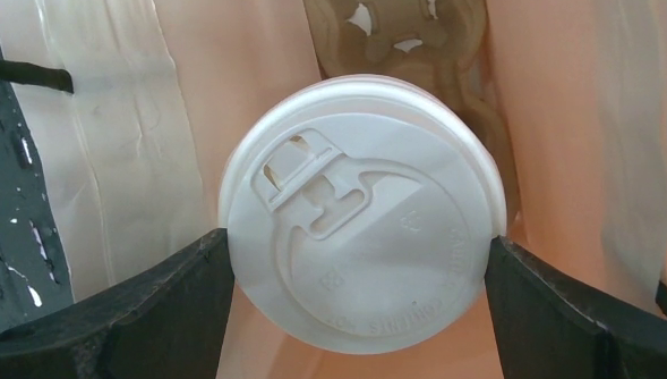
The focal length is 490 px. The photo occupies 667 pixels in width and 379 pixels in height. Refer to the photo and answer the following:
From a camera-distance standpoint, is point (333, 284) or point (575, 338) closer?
point (575, 338)

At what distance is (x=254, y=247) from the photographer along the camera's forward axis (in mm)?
143

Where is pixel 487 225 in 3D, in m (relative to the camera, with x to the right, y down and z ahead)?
(0.044, 0.010, 0.135)

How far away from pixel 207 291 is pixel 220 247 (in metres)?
0.01

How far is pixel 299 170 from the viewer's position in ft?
0.45

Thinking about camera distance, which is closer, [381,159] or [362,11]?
[381,159]

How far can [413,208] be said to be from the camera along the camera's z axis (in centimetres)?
13.7

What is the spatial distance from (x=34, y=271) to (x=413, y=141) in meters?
0.28

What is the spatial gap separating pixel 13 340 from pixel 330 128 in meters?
0.08

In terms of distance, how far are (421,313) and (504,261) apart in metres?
0.03

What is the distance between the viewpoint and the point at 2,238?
1.013 feet

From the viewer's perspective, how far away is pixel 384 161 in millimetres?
133

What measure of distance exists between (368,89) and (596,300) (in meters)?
0.07

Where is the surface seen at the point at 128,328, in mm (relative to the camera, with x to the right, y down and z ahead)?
(-34, 23, 84)

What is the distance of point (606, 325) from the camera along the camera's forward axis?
2.99 inches

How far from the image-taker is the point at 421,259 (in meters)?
0.14

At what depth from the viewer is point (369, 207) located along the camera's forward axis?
139mm

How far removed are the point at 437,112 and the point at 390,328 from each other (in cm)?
6.6

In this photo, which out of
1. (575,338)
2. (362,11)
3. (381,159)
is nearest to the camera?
(575,338)

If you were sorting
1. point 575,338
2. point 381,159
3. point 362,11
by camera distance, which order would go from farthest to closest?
1. point 362,11
2. point 381,159
3. point 575,338

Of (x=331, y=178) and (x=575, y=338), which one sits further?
(x=331, y=178)

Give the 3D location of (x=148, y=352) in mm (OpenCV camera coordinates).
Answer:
(-33, 29, 91)

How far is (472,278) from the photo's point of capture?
0.460ft
